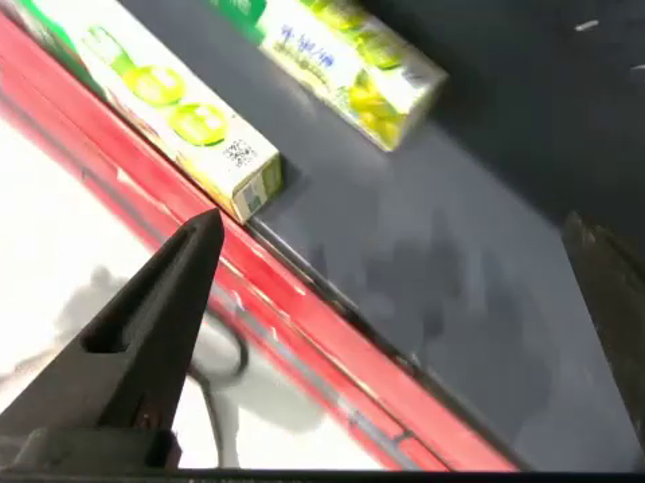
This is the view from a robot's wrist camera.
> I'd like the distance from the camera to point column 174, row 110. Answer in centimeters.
Its depth is about 24.2 cm.
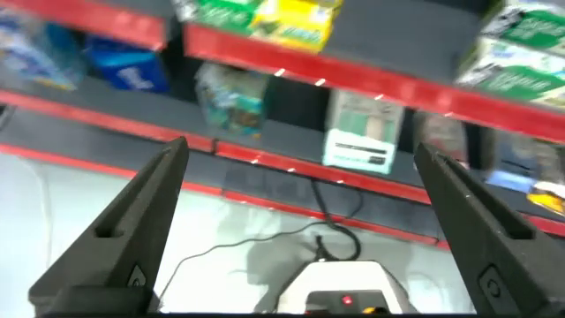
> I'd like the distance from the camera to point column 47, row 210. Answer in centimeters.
Its depth is about 113.7 cm.
